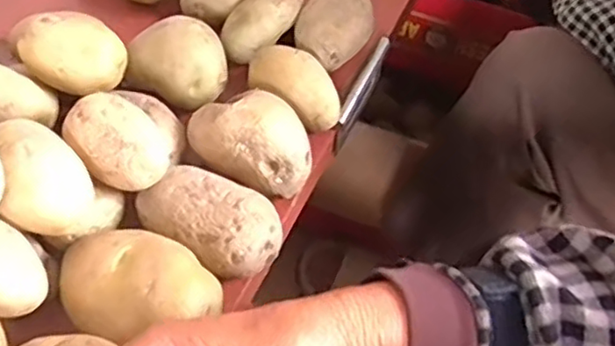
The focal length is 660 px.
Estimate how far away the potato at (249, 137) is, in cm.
44.3
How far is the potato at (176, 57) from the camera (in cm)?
48.6
